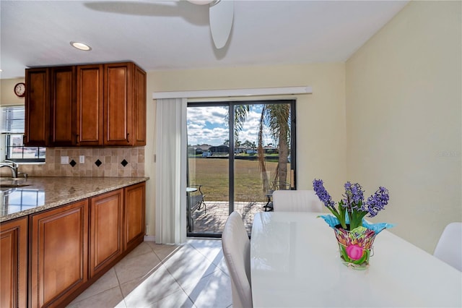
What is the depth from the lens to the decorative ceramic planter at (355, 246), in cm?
90.0
